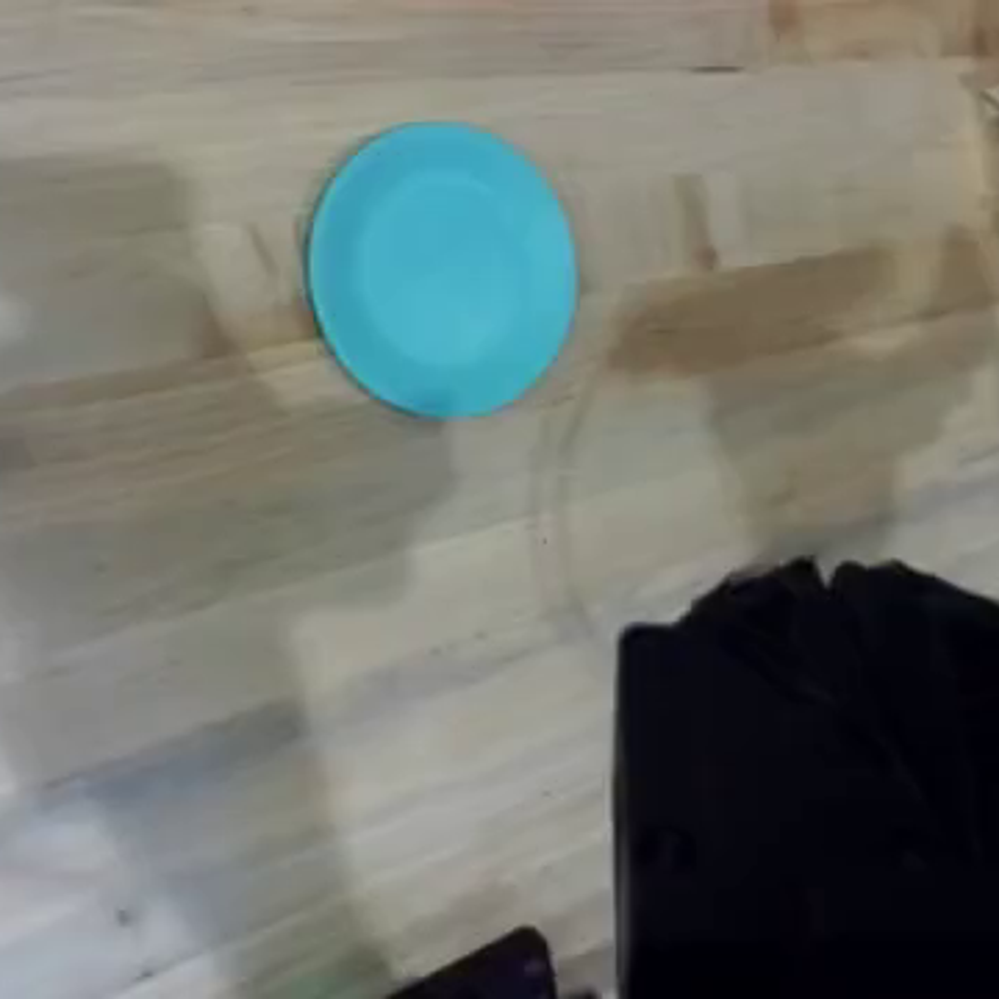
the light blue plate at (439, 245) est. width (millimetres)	113
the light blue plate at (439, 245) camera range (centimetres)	40.5
